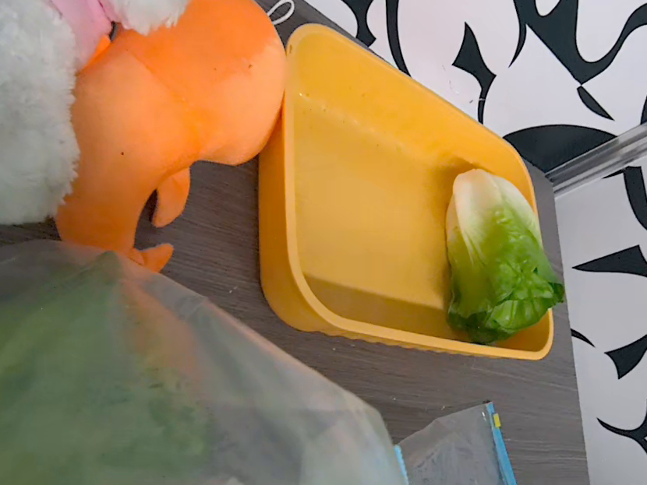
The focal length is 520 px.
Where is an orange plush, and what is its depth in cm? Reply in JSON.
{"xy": [180, 91], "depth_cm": 32.1}
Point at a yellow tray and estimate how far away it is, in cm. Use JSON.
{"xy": [367, 152], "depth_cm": 53.8}
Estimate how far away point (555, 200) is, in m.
0.916
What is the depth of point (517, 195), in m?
0.577
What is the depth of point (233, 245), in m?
0.411
